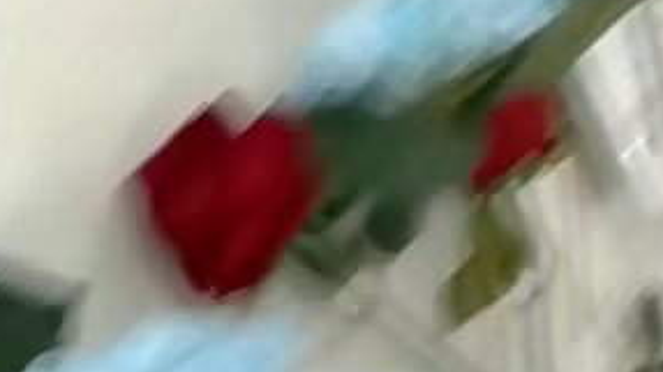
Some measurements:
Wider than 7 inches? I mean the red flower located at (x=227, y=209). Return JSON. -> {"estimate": false}
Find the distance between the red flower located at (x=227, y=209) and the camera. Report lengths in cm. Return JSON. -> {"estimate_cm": 38.3}
